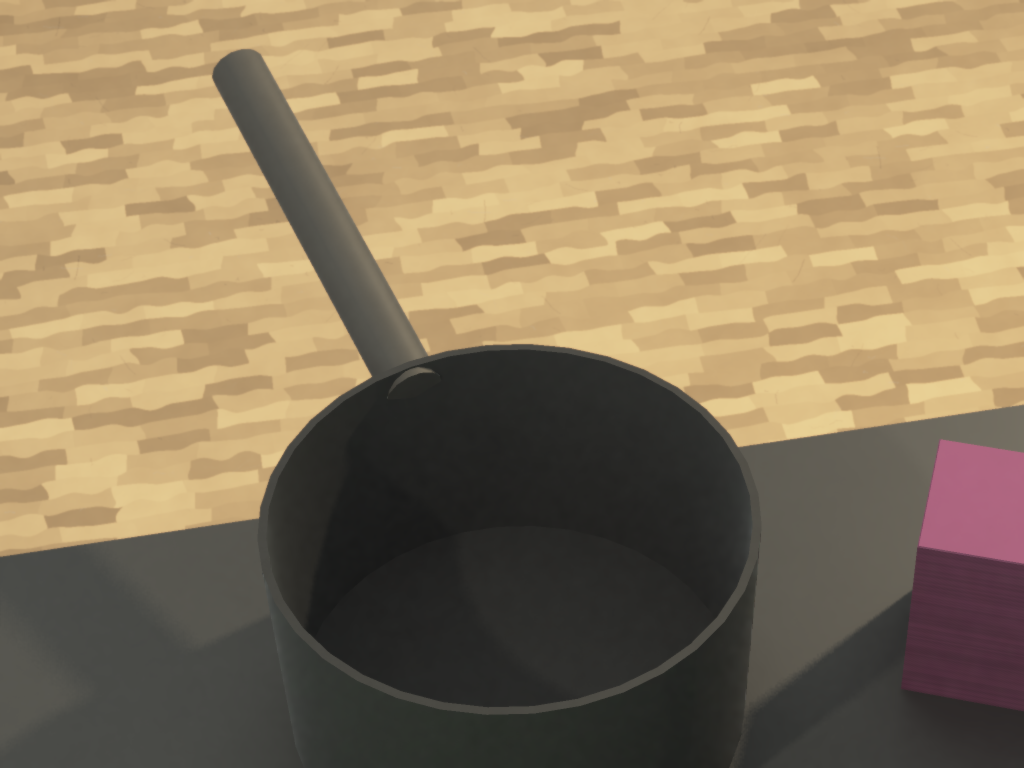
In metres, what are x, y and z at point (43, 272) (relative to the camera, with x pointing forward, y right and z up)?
(2.344, -0.427, 0.102)

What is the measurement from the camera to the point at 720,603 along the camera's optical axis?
941 mm

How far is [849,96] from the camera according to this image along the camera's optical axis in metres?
2.491

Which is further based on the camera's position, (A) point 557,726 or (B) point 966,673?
(B) point 966,673

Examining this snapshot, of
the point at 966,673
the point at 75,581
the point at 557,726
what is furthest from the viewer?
the point at 75,581

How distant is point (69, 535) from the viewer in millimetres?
2108

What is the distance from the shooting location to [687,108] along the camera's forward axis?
2485 millimetres

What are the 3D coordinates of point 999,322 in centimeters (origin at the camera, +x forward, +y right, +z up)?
(225.5, 42.7, 5.4)

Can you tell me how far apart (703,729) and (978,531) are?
117 mm

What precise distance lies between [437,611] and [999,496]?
0.213 meters

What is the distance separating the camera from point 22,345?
2274 millimetres

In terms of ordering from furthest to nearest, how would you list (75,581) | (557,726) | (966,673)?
1. (75,581)
2. (966,673)
3. (557,726)

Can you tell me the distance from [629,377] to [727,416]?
4.170 ft

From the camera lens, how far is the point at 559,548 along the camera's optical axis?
980 millimetres

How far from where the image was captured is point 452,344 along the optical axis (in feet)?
7.406

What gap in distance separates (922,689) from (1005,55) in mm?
1693

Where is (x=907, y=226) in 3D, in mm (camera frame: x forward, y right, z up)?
(2351, 361, 144)

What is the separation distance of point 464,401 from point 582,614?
0.091 m

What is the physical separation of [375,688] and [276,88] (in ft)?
0.941

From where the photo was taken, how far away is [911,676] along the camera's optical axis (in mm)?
924

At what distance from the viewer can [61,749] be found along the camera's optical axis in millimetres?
923

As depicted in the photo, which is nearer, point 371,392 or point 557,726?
point 557,726
